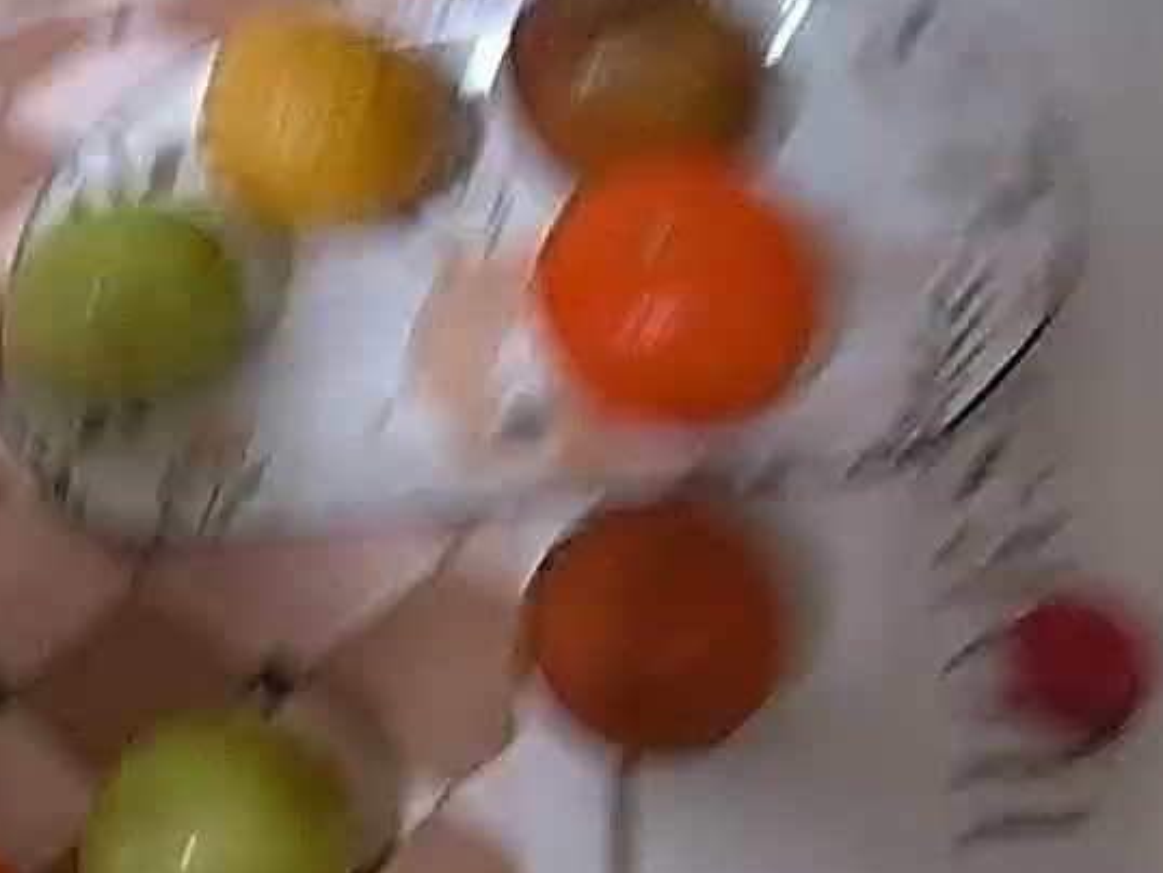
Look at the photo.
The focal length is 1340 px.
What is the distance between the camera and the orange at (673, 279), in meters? About 0.269 meters from the camera.
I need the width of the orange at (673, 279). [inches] 2.4 inches wide.
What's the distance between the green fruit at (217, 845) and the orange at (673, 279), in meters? Roughly 0.148 meters.
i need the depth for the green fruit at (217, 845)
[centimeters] It's roughly 26.1 centimeters from the lens.
